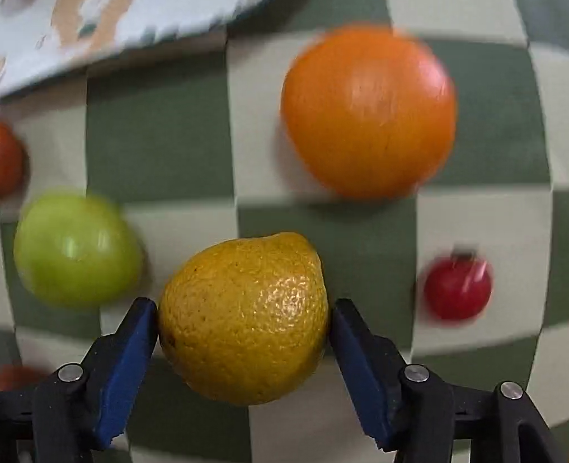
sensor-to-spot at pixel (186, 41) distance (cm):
14.4
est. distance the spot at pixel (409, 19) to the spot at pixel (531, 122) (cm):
7.9
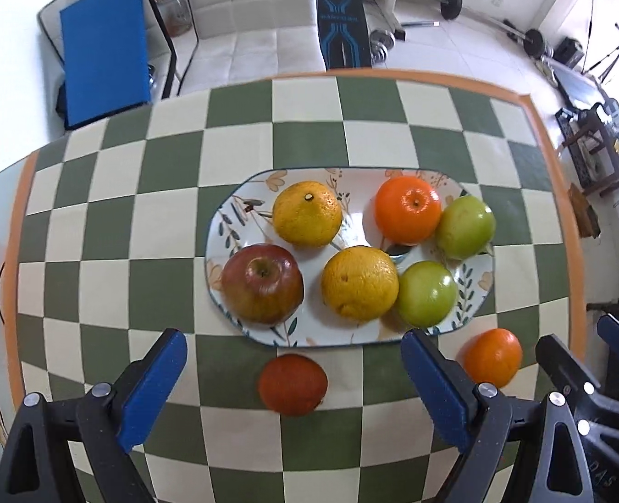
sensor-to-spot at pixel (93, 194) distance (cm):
27.1
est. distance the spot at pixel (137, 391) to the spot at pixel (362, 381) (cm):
22.0
